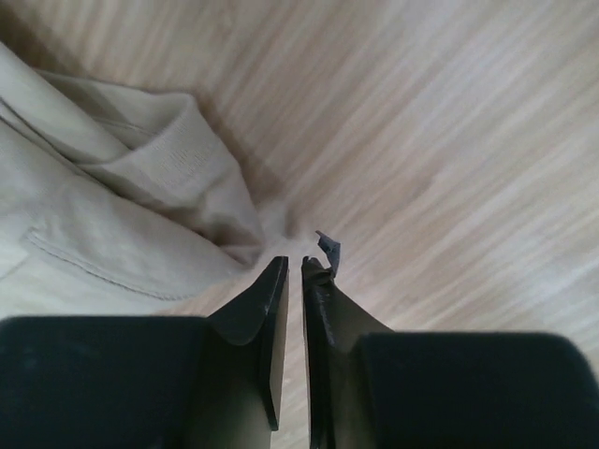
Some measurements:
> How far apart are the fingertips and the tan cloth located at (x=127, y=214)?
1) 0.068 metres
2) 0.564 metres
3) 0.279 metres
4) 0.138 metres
1) 0.068 metres
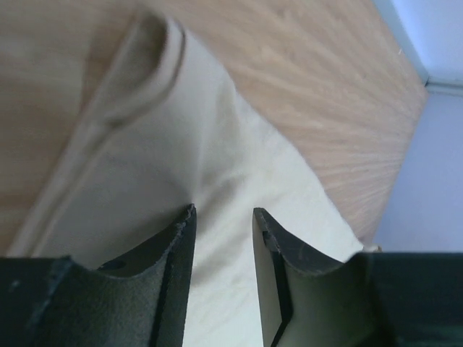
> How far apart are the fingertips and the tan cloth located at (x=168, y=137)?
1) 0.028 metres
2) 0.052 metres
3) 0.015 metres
2) 0.052 metres
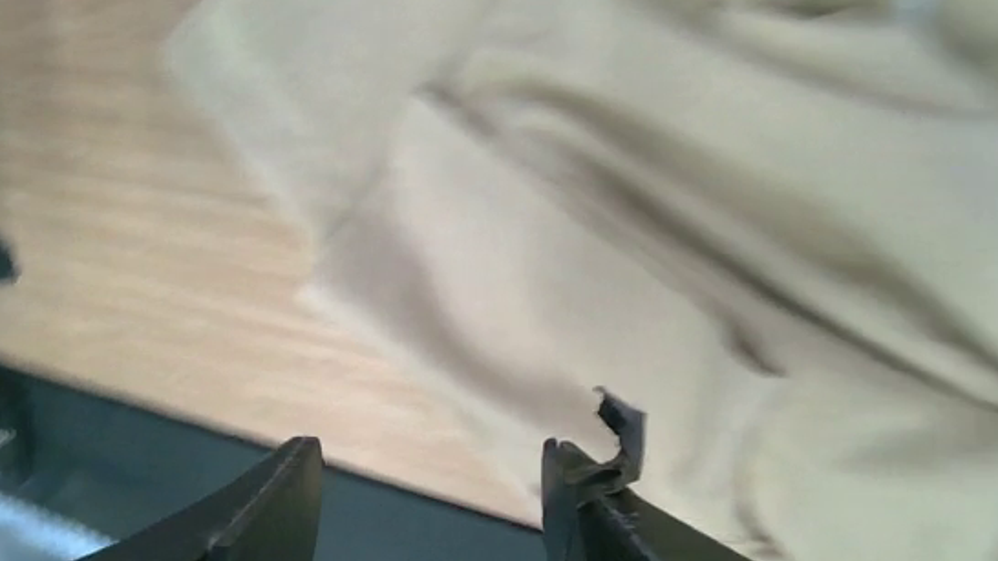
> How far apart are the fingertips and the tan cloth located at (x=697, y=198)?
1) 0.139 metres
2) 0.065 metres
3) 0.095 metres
1) 0.139 metres
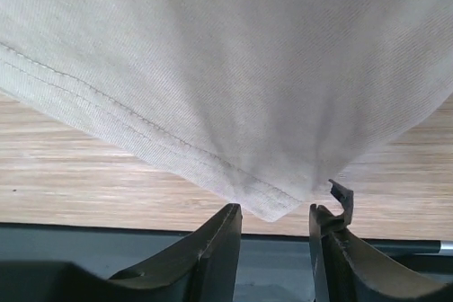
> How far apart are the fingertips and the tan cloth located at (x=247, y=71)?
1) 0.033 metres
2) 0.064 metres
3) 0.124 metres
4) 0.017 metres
2) 0.064 metres
